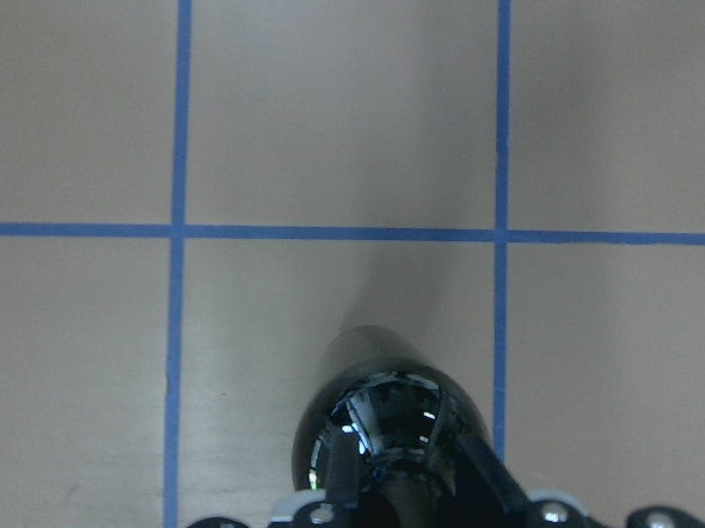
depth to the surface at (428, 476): 15.6 cm
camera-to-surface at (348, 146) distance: 41.7 cm
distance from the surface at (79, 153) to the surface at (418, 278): 26.4 cm
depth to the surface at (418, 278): 41.8 cm
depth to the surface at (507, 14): 42.6 cm
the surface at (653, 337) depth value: 42.9 cm
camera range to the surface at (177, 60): 41.1 cm
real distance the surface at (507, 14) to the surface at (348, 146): 16.2 cm
